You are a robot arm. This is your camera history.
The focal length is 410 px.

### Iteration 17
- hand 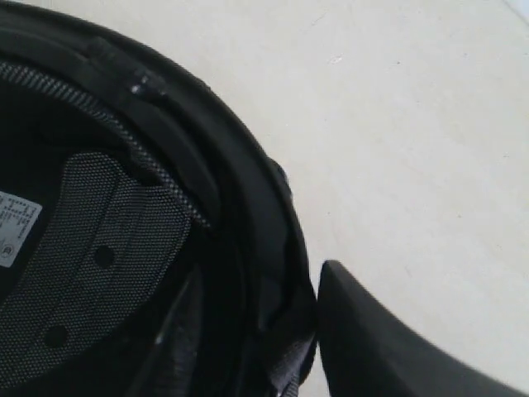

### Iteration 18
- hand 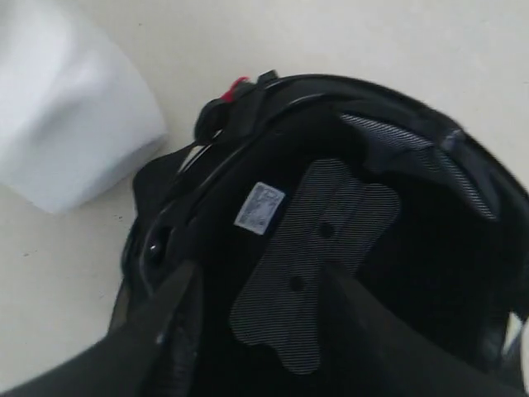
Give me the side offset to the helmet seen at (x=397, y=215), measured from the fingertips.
102 mm to the right.
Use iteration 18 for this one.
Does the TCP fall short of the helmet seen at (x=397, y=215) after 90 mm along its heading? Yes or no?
Yes.
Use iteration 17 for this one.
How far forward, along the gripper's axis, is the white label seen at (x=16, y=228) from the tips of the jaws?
Around 103 mm forward.
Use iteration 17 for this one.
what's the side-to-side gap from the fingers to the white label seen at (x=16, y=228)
My estimate is 134 mm to the left.
